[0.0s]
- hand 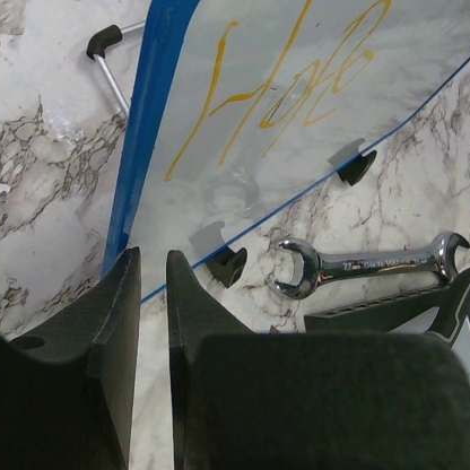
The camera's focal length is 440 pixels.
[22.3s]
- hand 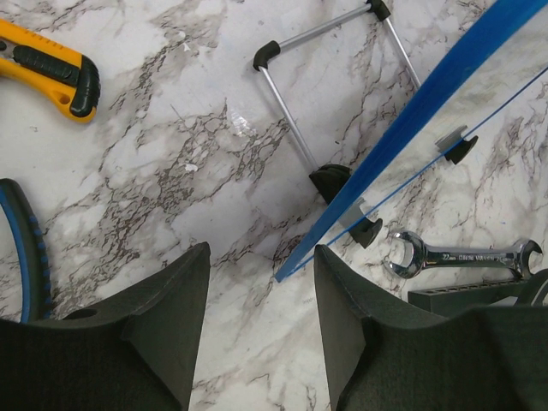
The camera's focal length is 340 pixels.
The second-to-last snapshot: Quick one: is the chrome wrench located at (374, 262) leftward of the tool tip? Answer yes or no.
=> no
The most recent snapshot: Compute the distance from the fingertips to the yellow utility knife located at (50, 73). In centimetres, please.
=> The Euclidean distance from the gripper fingertips to the yellow utility knife located at (50, 73) is 15.6 cm.
